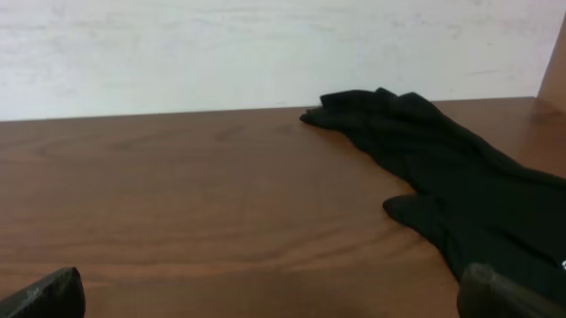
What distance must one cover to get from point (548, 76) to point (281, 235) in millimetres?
576

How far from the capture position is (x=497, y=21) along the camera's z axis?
60.2cm

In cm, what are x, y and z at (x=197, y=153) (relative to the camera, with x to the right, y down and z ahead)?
(-11.2, -0.8, 49.7)

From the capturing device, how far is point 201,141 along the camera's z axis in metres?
0.523

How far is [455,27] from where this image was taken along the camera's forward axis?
0.597m

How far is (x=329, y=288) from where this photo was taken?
0.312 m

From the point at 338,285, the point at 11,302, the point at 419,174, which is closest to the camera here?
the point at 11,302

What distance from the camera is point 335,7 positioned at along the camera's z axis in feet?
1.824

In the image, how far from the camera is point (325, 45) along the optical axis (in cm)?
58.2

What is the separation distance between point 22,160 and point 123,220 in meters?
0.210

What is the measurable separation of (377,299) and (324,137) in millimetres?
275

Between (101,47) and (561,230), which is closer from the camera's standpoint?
(561,230)

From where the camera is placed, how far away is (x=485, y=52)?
624mm

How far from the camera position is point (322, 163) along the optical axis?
0.478 metres

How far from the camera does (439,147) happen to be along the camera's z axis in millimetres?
483

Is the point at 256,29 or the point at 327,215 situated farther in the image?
the point at 256,29

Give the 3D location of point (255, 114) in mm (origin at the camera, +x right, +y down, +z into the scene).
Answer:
(-44, -71, 604)

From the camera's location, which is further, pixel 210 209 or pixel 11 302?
pixel 210 209

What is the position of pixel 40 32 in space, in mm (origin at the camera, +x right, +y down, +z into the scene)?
(-340, -178, 516)

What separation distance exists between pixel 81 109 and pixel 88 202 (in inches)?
9.43

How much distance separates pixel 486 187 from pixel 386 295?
0.193 meters

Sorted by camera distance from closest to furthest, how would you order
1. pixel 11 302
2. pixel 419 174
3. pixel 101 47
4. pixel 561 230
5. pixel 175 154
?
pixel 11 302, pixel 561 230, pixel 419 174, pixel 175 154, pixel 101 47

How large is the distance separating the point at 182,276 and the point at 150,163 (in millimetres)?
198
